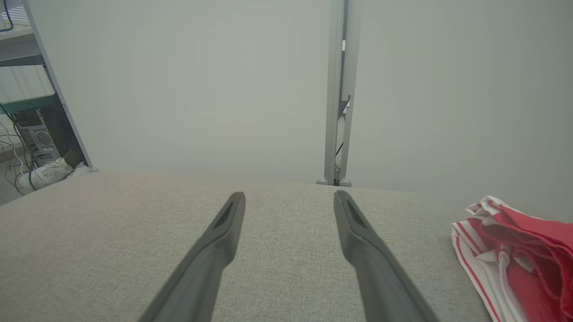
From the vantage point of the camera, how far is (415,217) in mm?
325

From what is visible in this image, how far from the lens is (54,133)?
113.4 centimetres

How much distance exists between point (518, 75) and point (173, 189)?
83.0 centimetres

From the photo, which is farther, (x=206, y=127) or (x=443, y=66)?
(x=206, y=127)

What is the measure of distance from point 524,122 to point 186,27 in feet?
3.082

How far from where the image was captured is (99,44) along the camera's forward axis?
0.674 m

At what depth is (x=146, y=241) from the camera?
0.293 meters

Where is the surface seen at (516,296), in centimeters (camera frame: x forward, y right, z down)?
(18.5, 20.7, 10.6)

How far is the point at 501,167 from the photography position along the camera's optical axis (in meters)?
0.586

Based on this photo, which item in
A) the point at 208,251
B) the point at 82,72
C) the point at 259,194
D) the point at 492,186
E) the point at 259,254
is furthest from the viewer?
the point at 82,72

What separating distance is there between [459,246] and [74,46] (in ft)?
3.693

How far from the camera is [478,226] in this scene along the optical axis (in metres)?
0.242

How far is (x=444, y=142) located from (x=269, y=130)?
0.501 meters

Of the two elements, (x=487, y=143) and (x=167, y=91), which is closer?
(x=487, y=143)

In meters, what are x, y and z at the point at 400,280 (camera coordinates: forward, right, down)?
(0.065, 0.034, 0.030)

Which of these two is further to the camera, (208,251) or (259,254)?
(259,254)

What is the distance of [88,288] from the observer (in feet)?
0.754

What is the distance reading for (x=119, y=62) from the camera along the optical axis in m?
0.688

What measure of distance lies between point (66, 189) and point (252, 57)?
0.560m

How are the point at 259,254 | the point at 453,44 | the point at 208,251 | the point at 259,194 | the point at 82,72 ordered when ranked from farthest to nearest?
the point at 82,72 → the point at 453,44 → the point at 259,194 → the point at 259,254 → the point at 208,251

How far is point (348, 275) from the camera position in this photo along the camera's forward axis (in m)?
0.231

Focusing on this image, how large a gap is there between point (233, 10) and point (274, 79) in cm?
20.3

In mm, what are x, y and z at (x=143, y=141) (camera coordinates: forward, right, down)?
(797, -522, -138)
